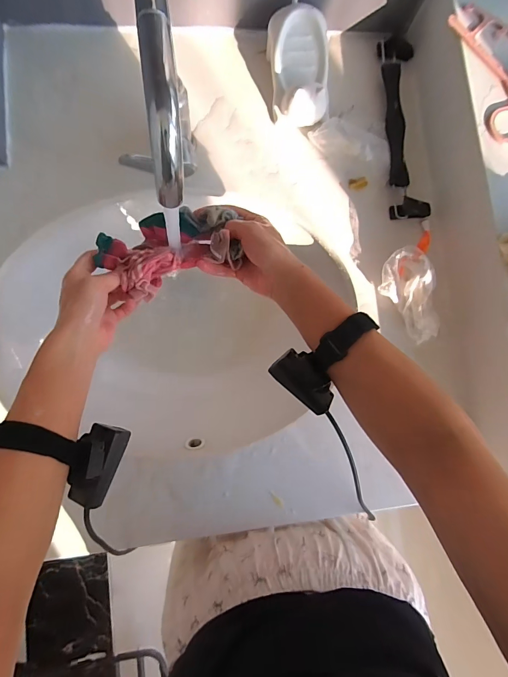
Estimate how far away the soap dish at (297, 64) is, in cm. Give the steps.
Edges: (294, 1), (298, 128)
Physical span ≈ 17.8 cm
Span in the image = sqrt((298 - 294)^2 + (128 - 1)^2) = 127 px
Focal length ≈ 350 px
Depth = focal length * physical span / span in the image = 350 * 17.8 / 127 = 49.1 cm
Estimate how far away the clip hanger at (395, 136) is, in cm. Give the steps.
Edges: (397, 36), (410, 219)
Physical span ≈ 27.4 cm
Span in the image = sqrt((410 - 397)^2 + (219 - 36)^2) = 183 px
Depth = focal length * physical span / span in the image = 350 * 27.4 / 183 = 52.4 cm
